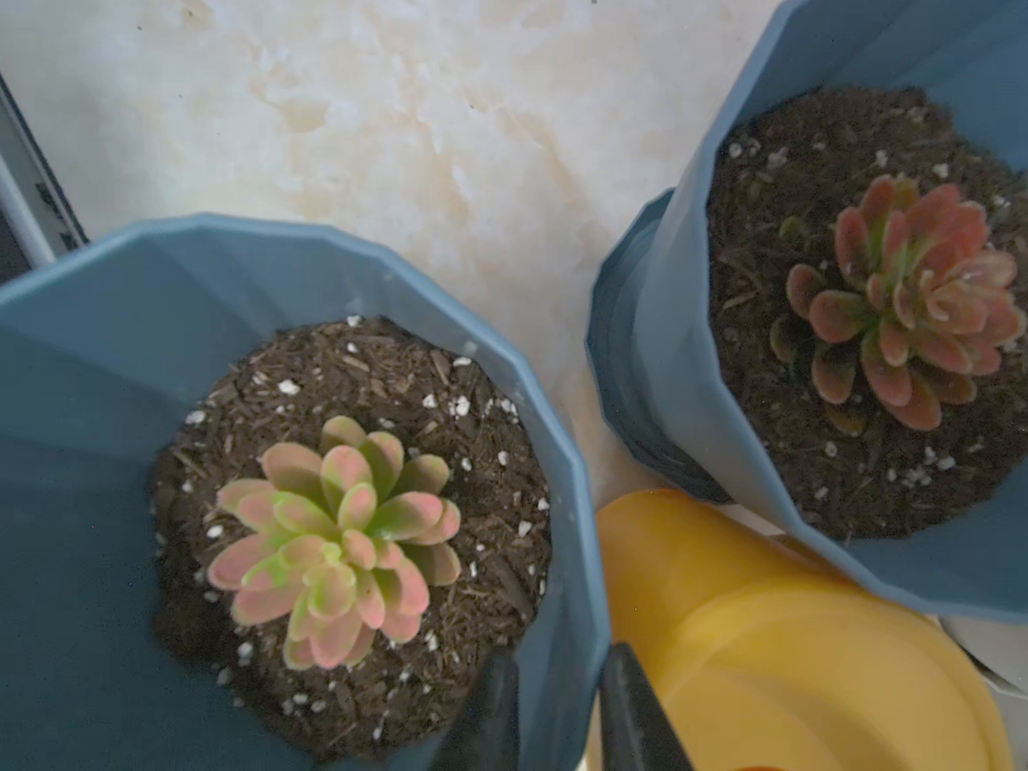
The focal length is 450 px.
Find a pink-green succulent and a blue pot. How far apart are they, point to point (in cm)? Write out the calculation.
Pink-green succulent: pixel (349, 516), depth ≈ 12.2 cm
Blue pot: pixel (73, 366), depth ≈ 11.0 cm
Offset across the image ≈ 7.2 cm
Depth offset = 12.2 - 11.0 = 1.2 cm
Straight-line distance = sqrt(offset across the image^2 + depth offset^2) = sqrt(7.2^2 + 1.2^2) = 7.3 cm
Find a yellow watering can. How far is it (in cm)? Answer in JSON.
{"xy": [798, 675], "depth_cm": 10.1}
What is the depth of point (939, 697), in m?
0.103
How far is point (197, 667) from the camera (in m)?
0.132
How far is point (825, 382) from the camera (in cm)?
12.0
